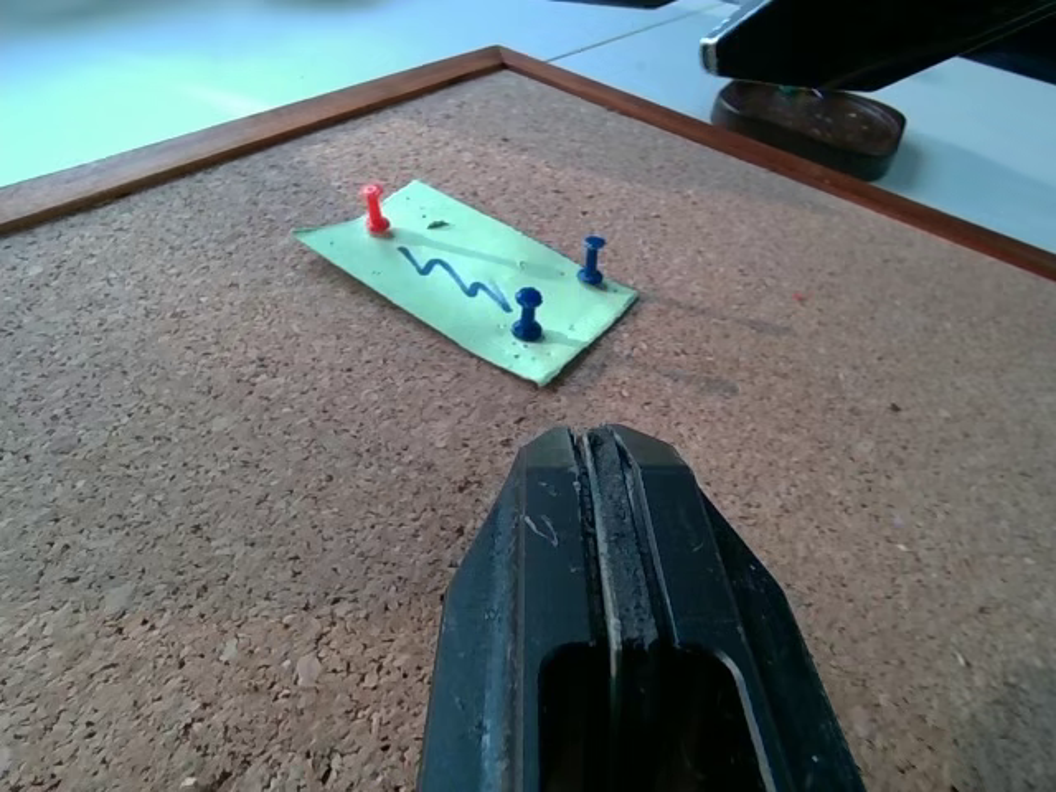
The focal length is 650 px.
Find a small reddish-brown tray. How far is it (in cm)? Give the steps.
Location: (807, 126)
Opposite edges: (724, 88), (896, 150)
Size in the image = sqrt((896 - 724)^2 + (150 - 88)^2) = 183 px
True size: about 8.8 cm
Distance from the camera = focal length * true size / size in the image = 650 * 8.8 / 183 = 31.3 cm
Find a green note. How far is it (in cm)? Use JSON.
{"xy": [469, 274], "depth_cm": 18.0}
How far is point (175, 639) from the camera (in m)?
0.100
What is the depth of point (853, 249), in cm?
22.4
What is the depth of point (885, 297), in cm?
20.4
